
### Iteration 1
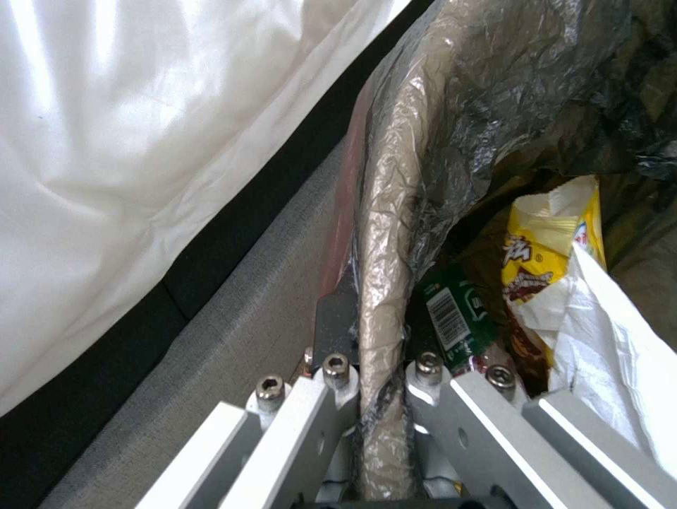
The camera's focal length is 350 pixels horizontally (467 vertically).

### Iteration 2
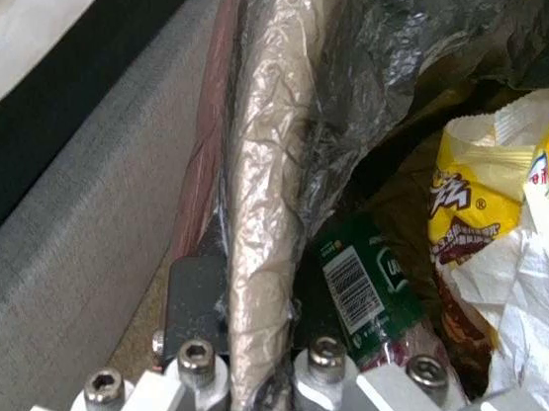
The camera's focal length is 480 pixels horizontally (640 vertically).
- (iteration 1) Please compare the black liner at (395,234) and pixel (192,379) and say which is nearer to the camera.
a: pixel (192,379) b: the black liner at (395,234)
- b
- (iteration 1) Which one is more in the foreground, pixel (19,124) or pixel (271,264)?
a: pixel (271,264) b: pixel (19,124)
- b
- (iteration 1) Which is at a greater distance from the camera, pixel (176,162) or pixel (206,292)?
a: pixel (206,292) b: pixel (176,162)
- a
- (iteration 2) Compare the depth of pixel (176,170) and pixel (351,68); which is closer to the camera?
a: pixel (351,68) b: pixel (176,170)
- a
